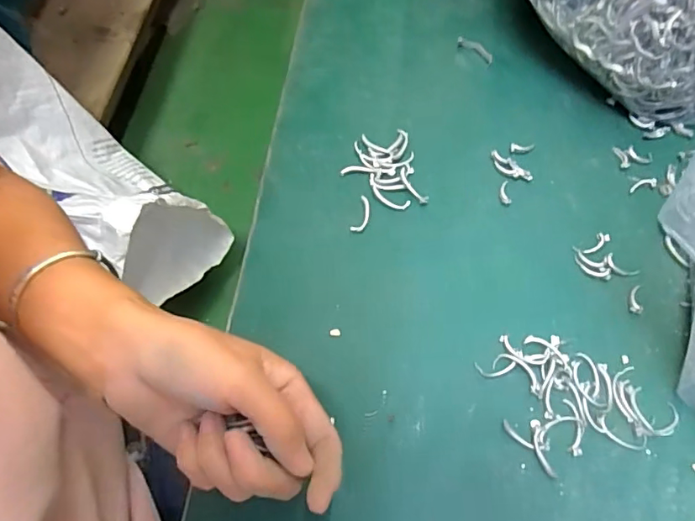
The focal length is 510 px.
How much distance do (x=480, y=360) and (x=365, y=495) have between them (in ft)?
0.346

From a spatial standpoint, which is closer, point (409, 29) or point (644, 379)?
point (644, 379)

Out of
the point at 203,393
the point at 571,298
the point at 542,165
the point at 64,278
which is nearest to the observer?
the point at 203,393

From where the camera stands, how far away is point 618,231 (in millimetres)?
344

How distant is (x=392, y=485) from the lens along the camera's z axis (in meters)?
0.281

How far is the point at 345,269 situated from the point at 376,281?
2.2 centimetres

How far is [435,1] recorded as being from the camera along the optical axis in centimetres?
45.7

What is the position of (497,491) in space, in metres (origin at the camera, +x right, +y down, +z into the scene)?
(0.086, 0.132, 0.276)

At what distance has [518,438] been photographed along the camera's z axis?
0.288m

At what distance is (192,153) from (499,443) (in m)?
1.176

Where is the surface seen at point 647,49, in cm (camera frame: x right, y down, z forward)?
(21.0, -14.6, 34.6)

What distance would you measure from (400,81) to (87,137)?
0.816 metres

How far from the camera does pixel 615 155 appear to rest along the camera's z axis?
37.2 centimetres

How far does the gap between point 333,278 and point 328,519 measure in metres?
0.148

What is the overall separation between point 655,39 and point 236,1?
1.411 meters

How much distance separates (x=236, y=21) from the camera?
1476mm

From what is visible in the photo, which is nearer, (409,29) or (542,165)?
(542,165)

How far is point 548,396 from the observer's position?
296 millimetres

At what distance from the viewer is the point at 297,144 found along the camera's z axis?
1.282ft

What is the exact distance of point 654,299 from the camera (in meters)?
0.322

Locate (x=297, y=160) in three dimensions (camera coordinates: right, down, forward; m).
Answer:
(-0.036, -0.073, 0.384)

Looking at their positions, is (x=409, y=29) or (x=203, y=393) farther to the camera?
(x=409, y=29)

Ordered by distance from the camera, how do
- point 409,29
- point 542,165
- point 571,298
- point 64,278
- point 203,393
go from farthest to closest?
point 409,29, point 542,165, point 571,298, point 64,278, point 203,393
